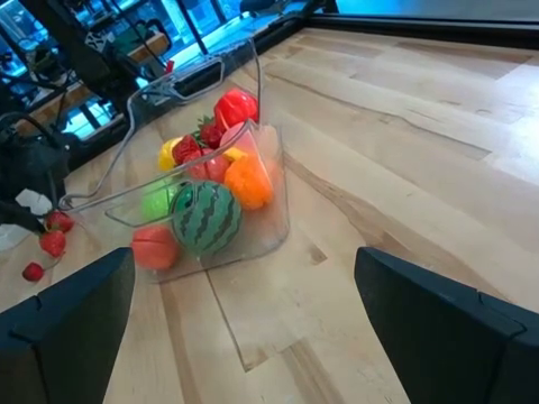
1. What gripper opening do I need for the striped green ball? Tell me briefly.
5.5 cm, roughly.
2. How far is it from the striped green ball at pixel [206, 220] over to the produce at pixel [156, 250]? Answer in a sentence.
It's about 5.9 cm.
